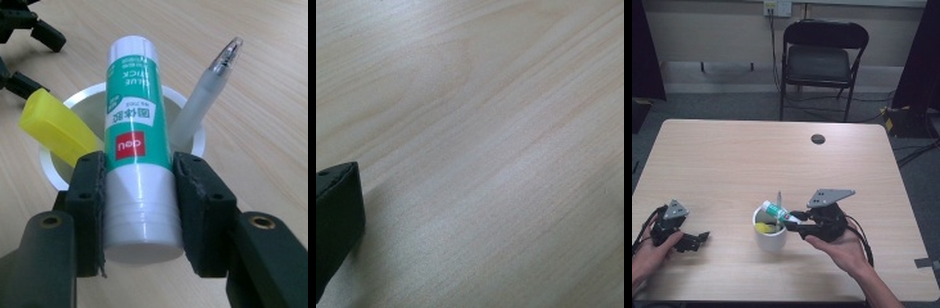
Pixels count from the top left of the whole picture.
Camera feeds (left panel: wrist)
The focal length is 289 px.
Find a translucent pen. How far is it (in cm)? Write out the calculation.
Pixel: (204, 93)
Edge pixels: (173, 146), (238, 38)
Apparent size = √((238 - 173)² + (146 - 38)²) = 126 px
Actual size ≈ 5.6 cm
Depth = focal length × actual size / apparent size = 289 × 5.6 / 126 = 12.8 cm
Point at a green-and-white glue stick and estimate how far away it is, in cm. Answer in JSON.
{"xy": [134, 119], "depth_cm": 10.7}
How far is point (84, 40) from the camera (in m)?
0.384
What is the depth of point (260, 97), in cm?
28.1
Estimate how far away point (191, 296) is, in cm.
18.5
